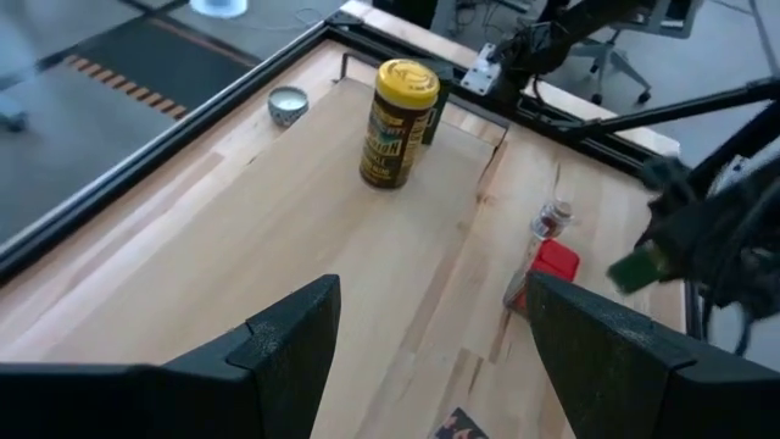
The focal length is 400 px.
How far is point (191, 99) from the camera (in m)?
1.74
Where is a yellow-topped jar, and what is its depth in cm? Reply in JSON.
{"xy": [407, 81], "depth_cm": 30.1}
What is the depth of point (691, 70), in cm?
287.6
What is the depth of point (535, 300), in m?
0.10
